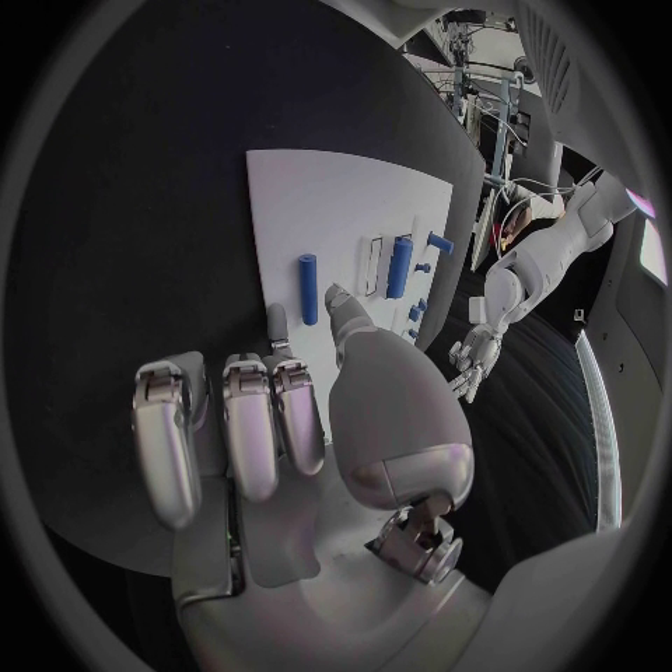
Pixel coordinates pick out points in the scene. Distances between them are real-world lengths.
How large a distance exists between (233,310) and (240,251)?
3.5 centimetres

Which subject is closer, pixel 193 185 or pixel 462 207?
pixel 193 185

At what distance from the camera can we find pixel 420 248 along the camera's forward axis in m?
0.278

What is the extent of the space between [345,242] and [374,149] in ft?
0.277

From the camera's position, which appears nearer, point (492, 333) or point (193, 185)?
point (193, 185)

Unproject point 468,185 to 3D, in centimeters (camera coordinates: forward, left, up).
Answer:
(36.0, -36.4, 31.8)

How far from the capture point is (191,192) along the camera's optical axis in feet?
0.259

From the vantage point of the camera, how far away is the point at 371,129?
0.444ft

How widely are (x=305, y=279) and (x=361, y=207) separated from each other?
8.6cm

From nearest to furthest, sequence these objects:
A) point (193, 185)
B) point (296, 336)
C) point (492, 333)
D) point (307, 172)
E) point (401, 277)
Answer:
1. point (193, 185)
2. point (307, 172)
3. point (296, 336)
4. point (401, 277)
5. point (492, 333)

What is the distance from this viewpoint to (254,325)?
0.146 m

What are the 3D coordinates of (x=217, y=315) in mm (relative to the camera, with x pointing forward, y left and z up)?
(121, 82, 11)

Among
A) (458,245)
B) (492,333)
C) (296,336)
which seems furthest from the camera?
(458,245)

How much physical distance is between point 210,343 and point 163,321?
38 mm

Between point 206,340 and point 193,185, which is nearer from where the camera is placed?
point 193,185

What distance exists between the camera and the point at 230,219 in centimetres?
10.2

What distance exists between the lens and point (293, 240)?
0.136 metres

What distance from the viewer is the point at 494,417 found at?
762mm

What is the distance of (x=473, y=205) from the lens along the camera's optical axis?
459 mm

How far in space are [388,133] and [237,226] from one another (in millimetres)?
170

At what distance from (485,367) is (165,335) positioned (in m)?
0.546

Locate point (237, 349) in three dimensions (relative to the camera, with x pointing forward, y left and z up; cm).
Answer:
(14.3, 7.7, -0.9)

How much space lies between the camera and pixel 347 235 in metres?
0.172
